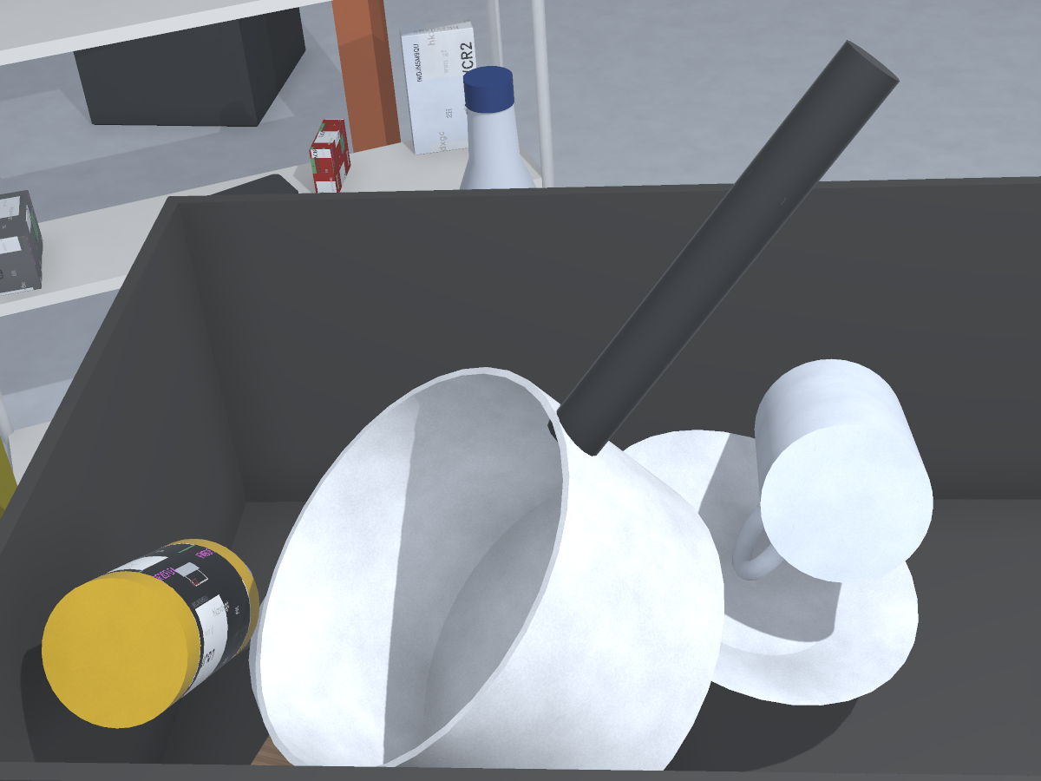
Prompt: Work out which of the pot at (480, 524) and the bottle at (148, 632) is closer to the camera.
Response: the bottle

Prompt: Tell which is farther away: the spot at pixel (950, 87) or the mug at (834, 477).
Response: the spot at pixel (950, 87)

Prompt: Which of the spot at pixel (580, 71) and the spot at pixel (989, 567) is the camera farther from?
Response: the spot at pixel (580, 71)

Prompt: Work out how far the spot at pixel (579, 205) is from the camera's viewpoint. No need to be exact.
Response: approx. 0.80 m

Prompt: How far does the camera sit from the spot at pixel (273, 144)? No need to be exact.
Response: approx. 2.84 m

Prompt: Report the depth value at the spot at pixel (998, 458). No need to be exact.
Response: approx. 0.89 m

Prompt: Give the depth of the spot at pixel (124, 241) relative to the camera. No need to be exact.
Response: approx. 1.92 m

Prompt: how far the bottle at (148, 632) from the mug at (834, 477)
No need to be exact.
Response: approx. 0.31 m

